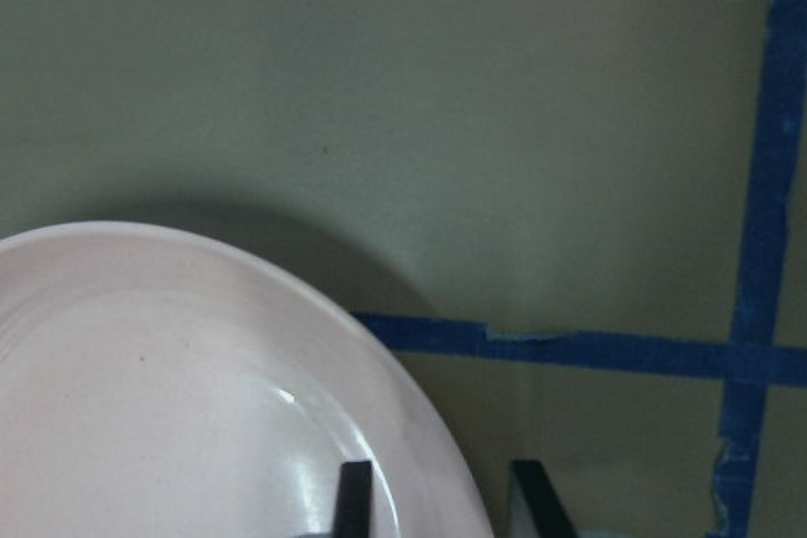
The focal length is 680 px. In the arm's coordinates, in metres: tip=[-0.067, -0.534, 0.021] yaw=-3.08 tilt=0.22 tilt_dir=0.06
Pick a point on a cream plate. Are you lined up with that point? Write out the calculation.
Cream plate: pixel (144, 404)
Where the gripper would land: (448, 474)
Error right in the picture ~ -0.094 m
Error up in the picture ~ 0.010 m
Picture right, in the arm's axes = (cos(yaw), sin(yaw)) = (cos(-3.08), sin(-3.08)) = (-0.998, -0.062)
Picture up, in the arm's axes = (-sin(yaw), cos(yaw)) = (0.062, -0.998)
Move = error right * picture right + error up * picture up = -0.094 * (-0.998, -0.062) + 0.010 * (0.062, -0.998) = (0.094, -0.004) m
New position = tip + move = (-0.067, -0.534) + (0.094, -0.004) = (0.027, -0.538) m
Distance to move = sqrt(0.094**2 + (-0.004)**2) = 0.094 m
Lined up (within 0.02 m)? 0.094 >= 0.02, so no
